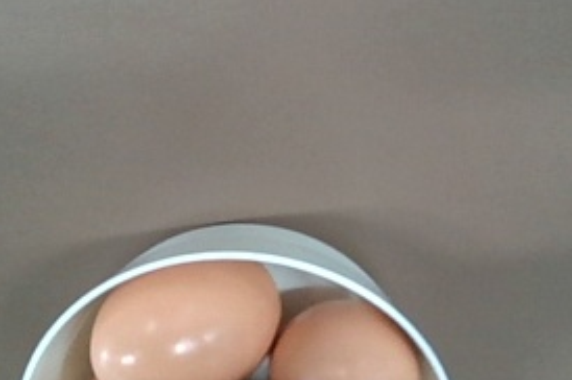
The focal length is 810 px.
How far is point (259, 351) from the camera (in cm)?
21.8
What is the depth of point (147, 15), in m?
0.220
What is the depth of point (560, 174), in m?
0.236
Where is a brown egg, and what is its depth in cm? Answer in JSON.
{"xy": [180, 333], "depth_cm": 20.5}
